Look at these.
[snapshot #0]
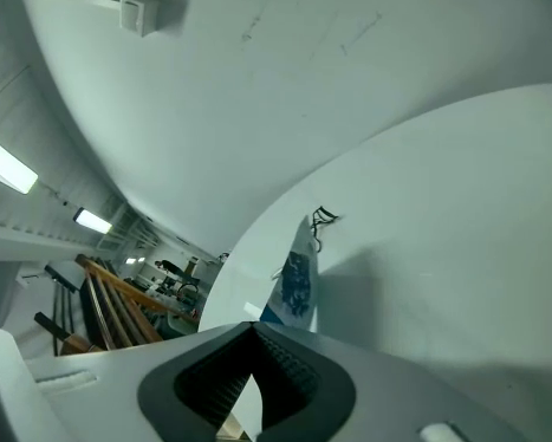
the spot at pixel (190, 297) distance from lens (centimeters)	340.1
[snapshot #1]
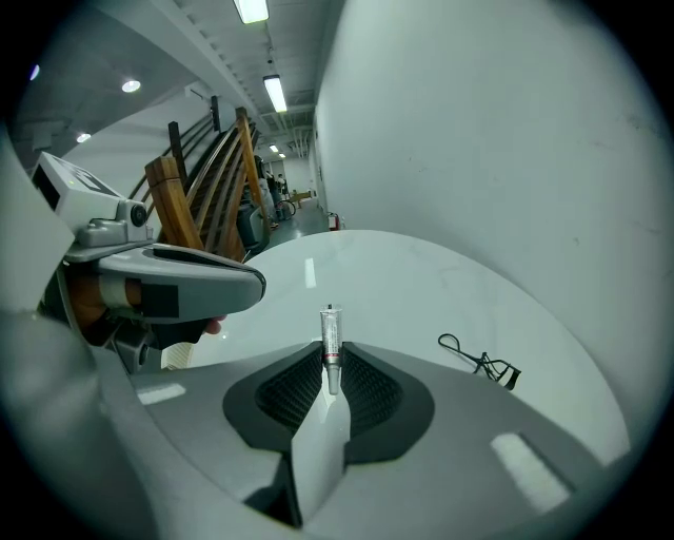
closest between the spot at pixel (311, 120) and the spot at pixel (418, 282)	spot at pixel (418, 282)
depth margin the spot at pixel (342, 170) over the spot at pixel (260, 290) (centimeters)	123.9
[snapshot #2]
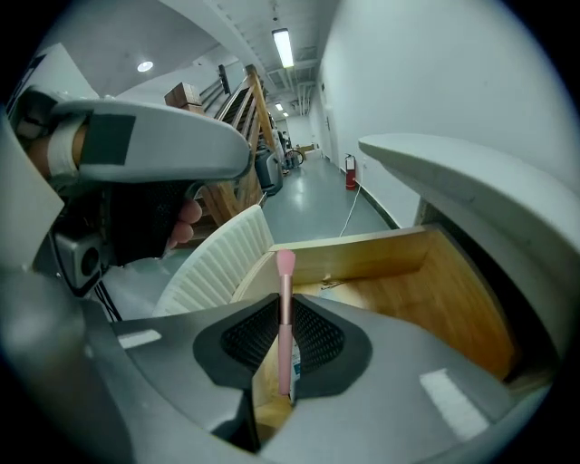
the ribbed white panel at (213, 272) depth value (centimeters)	13.4
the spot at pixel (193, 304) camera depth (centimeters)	10.6
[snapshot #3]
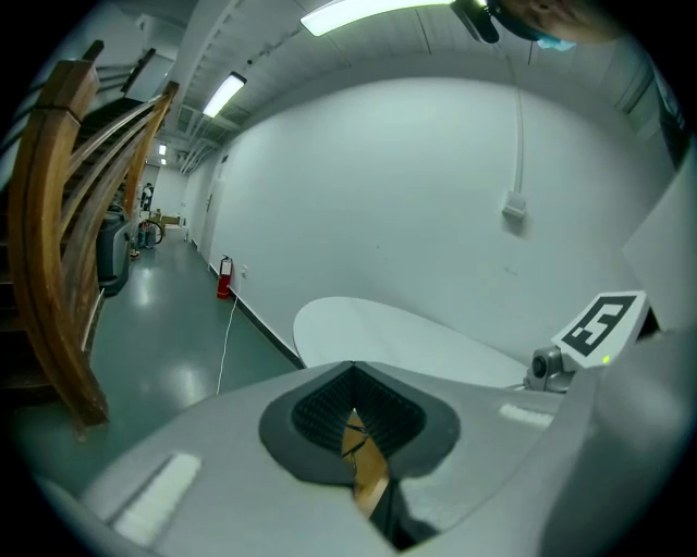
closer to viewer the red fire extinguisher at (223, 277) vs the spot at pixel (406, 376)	spot at pixel (406, 376)
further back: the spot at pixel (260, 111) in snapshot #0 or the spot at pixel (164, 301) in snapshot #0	spot at pixel (164, 301) in snapshot #0
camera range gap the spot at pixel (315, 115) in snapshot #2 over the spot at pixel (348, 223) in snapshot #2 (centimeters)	192.1
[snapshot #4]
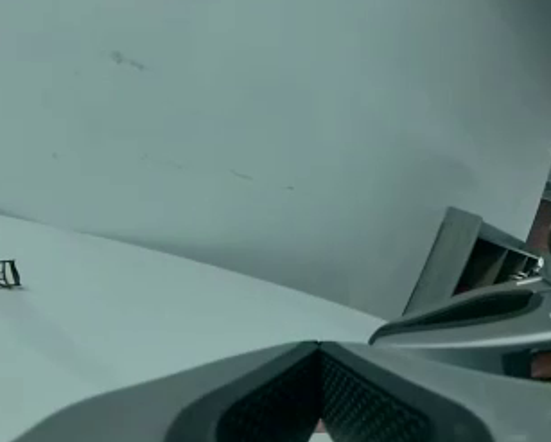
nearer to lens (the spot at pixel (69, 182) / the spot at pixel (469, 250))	spot at pixel (69, 182)
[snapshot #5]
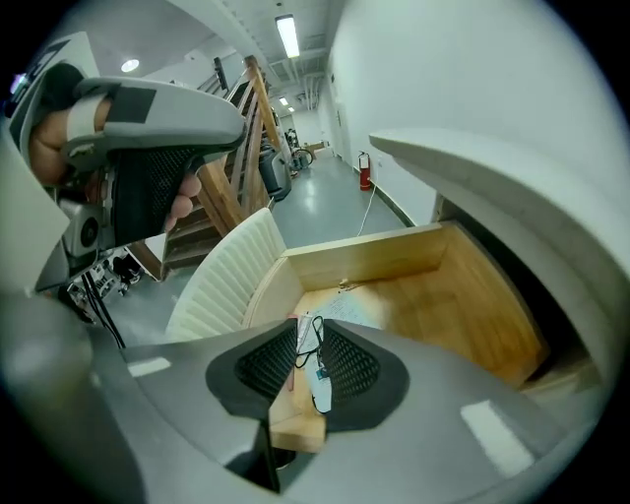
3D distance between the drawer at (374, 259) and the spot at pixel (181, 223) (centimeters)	202.9
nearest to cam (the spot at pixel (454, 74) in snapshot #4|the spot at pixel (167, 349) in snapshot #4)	spot at pixel (167, 349) in snapshot #4
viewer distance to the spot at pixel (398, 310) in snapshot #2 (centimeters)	16.7
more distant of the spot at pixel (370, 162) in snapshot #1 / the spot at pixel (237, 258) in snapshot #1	spot at pixel (237, 258) in snapshot #1
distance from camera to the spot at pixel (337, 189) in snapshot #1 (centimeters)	175.3
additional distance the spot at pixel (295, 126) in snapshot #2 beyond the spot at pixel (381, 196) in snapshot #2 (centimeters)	240.9
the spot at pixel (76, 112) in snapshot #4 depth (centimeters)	39.4
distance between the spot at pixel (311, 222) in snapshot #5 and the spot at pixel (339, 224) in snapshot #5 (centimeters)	28.9
